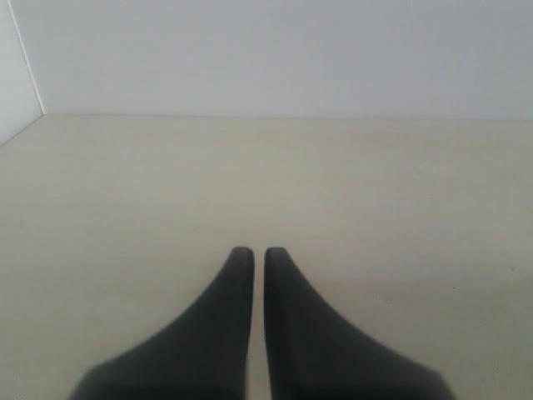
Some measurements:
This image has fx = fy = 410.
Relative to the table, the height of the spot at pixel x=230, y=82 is 6.3 centimetres.
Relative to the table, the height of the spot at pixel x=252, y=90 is 4.9 centimetres.
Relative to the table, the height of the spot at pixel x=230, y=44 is 12.3 centimetres.
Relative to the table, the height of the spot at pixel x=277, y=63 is 9.4 centimetres.
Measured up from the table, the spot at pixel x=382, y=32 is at 13.8 centimetres.
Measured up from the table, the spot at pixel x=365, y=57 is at 10.1 centimetres.
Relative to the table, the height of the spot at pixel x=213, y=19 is 16.0 centimetres.
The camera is 27.7 centimetres above the table.
